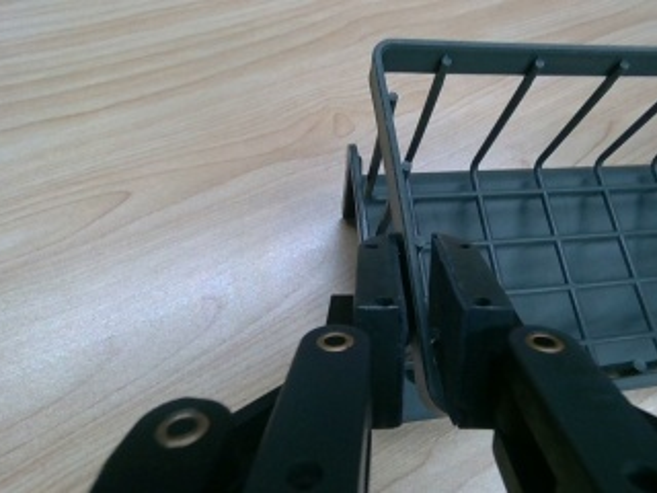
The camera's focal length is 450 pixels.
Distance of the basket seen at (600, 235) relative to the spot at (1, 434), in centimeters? About 25.5 cm
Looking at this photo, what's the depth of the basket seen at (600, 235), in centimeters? About 19.7 cm
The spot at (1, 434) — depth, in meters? About 0.170 m
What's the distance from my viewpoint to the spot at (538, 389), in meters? About 0.059 m
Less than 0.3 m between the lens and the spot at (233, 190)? Yep
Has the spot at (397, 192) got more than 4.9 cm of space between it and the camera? Yep
